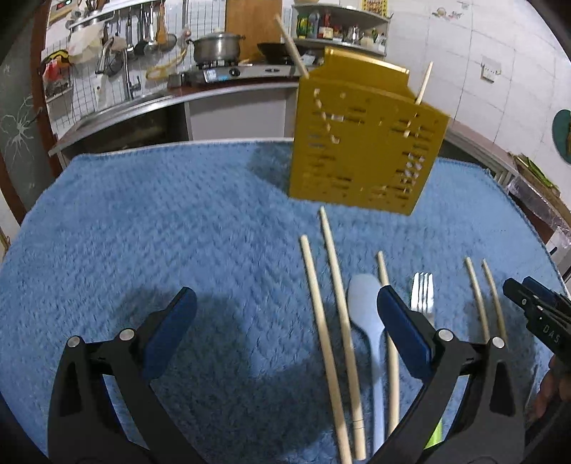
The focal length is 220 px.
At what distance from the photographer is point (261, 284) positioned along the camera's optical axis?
16.1cm

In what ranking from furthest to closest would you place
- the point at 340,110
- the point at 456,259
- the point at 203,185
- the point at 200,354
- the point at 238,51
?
1. the point at 238,51
2. the point at 203,185
3. the point at 456,259
4. the point at 340,110
5. the point at 200,354

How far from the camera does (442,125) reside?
15.8 centimetres

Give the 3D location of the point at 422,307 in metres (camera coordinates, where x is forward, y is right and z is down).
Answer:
(0.149, 0.114, 0.066)

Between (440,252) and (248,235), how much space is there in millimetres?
202

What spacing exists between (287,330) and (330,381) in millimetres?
46

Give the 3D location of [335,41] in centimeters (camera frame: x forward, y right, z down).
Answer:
(112.4, 35.8, -132.1)

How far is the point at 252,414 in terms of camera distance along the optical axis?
93 millimetres

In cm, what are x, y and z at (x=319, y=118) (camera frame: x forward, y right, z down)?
(17.6, 3.0, -9.6)

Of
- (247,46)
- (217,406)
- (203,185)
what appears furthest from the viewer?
(247,46)

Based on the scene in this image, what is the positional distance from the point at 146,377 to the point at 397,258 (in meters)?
0.207

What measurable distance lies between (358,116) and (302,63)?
0.067m

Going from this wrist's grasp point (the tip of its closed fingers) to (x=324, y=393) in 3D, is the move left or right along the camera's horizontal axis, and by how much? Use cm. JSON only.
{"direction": "right", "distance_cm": 2.4}

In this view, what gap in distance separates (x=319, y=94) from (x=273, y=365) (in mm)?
206

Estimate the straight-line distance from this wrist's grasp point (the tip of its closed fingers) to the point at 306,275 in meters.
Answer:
0.042

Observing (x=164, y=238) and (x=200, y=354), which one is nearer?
(x=200, y=354)

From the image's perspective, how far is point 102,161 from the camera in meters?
0.291

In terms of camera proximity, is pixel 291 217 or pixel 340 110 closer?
pixel 340 110

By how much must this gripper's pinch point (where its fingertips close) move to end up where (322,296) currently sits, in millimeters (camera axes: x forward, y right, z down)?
(26, 28, 16)

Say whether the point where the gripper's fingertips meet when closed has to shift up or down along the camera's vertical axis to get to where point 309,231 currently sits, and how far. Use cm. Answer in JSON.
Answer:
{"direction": "up", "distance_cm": 3.2}

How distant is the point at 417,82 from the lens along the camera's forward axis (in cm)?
112.9

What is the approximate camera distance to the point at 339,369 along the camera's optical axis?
0.385 feet

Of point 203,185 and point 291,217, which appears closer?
point 291,217

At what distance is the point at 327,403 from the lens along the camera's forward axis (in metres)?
0.100

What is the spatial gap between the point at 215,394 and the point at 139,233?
164mm

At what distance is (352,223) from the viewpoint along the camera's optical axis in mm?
218

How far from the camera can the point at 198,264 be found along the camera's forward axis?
6.67 inches
